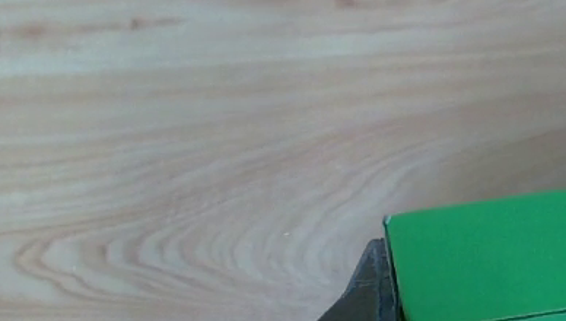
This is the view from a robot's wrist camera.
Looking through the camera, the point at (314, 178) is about 9 inches away.
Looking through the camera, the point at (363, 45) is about 9 inches away.
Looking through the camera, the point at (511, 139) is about 8 inches away.
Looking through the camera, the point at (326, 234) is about 8 inches away.
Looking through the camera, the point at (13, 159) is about 10 inches away.
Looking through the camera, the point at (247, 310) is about 9 inches away.
